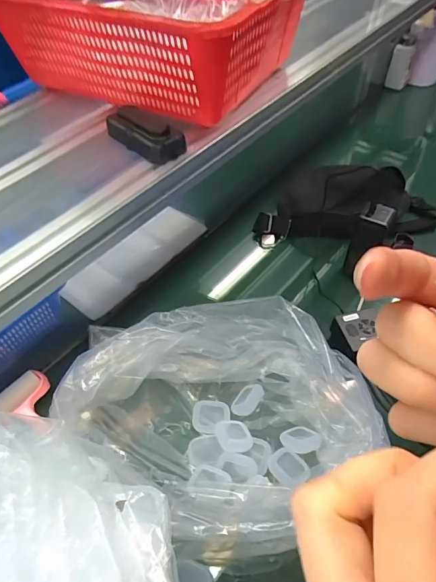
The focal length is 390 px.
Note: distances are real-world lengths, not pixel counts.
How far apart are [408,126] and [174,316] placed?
4.045ft

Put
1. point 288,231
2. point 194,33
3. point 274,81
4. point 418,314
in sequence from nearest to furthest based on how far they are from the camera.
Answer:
point 418,314 → point 194,33 → point 274,81 → point 288,231

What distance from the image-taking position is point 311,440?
0.518 meters

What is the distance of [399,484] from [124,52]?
0.540 metres

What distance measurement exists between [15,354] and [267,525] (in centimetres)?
49.9

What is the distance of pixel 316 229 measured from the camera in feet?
2.847

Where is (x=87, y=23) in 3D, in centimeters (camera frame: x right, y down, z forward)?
(-14.5, -28.9, 49.6)

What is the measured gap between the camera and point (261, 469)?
51.5 centimetres

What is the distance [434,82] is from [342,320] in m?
1.039

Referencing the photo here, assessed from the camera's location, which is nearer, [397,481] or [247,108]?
[397,481]

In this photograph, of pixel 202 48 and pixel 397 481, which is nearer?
pixel 397 481

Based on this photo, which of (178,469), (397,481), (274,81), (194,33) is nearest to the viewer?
(397,481)

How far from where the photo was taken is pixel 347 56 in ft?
2.325

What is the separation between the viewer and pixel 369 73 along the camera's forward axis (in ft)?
3.959

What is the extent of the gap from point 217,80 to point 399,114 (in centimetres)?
112.4

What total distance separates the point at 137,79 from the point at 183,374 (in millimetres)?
377

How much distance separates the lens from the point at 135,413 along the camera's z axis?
1.901 ft

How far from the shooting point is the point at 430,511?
79 mm

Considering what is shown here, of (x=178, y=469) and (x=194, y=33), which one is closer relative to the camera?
(x=194, y=33)

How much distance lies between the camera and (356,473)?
0.331ft

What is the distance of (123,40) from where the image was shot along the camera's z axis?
49.0 cm

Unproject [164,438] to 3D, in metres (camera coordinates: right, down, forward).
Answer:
(-0.081, 0.225, 0.562)

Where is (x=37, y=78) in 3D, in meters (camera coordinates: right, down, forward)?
(-0.254, -0.288, 0.615)
